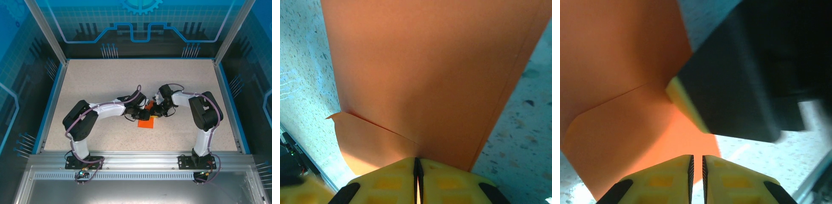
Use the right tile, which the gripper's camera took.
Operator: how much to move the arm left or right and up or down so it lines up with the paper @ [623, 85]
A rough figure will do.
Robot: left by 46mm, up by 36mm
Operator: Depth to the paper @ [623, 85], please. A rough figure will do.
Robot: ~100mm
